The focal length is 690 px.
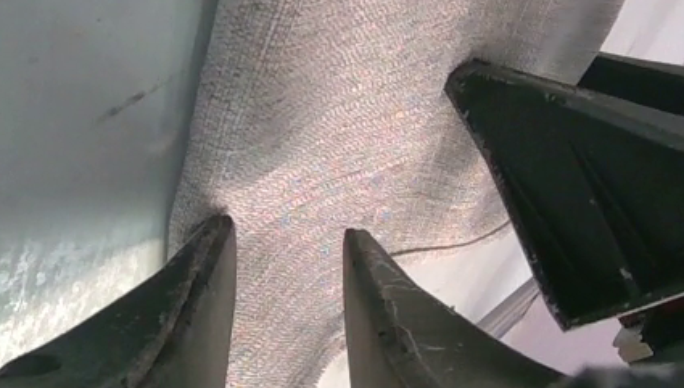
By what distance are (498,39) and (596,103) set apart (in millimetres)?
34

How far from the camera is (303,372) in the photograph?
0.760ft

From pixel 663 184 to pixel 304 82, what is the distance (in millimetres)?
98

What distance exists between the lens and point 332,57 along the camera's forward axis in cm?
13.8

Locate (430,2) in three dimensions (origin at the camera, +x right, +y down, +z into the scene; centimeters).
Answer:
(2.0, -4.4, 15.9)

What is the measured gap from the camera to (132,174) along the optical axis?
0.408 feet

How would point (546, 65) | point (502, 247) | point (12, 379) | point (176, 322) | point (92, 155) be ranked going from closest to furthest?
point (12, 379) < point (176, 322) < point (92, 155) < point (546, 65) < point (502, 247)

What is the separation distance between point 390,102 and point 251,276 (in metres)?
0.06

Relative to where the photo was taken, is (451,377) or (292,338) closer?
(451,377)

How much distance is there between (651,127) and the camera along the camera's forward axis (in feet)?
0.57

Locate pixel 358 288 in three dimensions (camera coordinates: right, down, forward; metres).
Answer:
(0.002, 0.015, 0.113)

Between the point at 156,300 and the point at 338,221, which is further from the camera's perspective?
the point at 338,221

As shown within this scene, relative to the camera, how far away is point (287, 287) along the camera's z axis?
19.0 cm

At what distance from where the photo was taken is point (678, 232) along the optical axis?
17.9 centimetres

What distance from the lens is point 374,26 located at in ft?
0.47

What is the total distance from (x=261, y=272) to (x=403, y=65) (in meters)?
0.06

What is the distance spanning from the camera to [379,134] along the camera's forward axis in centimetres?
18.0

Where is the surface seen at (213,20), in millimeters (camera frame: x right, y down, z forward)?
(-22, -30, 117)

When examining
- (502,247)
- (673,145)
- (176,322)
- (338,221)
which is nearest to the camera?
(176,322)

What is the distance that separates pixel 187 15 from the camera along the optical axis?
0.365 ft

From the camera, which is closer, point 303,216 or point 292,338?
point 303,216

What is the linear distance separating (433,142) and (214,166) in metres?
0.09

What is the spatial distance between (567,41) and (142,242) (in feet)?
0.49
